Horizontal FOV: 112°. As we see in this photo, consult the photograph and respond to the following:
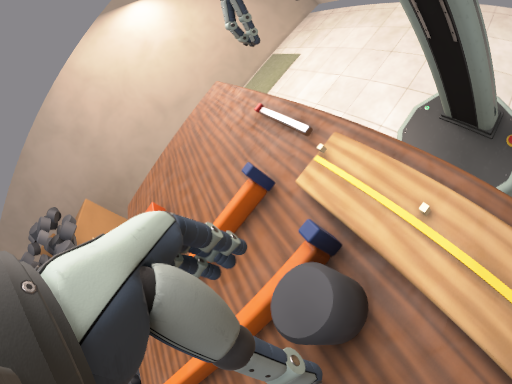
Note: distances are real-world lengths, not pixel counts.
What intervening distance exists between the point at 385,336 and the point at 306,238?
5.40 inches

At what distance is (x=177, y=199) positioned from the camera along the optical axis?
0.720 meters

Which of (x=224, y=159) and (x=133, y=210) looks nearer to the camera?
(x=224, y=159)

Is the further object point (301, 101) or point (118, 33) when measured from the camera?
point (118, 33)

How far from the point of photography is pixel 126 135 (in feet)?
8.484

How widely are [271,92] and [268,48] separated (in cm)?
88.2

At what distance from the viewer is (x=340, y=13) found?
218.7 centimetres

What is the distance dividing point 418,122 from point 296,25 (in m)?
2.608

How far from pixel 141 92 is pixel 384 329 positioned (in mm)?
2861

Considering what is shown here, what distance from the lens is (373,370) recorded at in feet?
0.668

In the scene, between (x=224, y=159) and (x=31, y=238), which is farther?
(x=31, y=238)

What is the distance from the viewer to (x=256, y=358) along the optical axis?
0.269 feet

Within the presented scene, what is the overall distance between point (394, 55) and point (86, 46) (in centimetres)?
274.5

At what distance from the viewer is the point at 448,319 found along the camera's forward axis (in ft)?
0.587

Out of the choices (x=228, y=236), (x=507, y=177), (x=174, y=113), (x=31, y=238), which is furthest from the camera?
(x=174, y=113)

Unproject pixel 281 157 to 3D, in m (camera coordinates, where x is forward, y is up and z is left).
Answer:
(0.474, 0.063, -0.046)

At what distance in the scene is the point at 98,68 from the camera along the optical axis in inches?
84.07

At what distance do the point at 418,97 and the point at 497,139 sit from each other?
674 mm

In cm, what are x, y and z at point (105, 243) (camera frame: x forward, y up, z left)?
(7.2, -1.6, 4.7)

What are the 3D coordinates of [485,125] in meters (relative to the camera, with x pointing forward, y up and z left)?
(0.595, 0.214, -0.737)

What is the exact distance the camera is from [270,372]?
0.277 feet

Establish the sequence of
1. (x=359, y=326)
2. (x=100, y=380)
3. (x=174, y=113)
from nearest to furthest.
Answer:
1. (x=100, y=380)
2. (x=359, y=326)
3. (x=174, y=113)

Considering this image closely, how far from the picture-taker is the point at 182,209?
2.185 feet
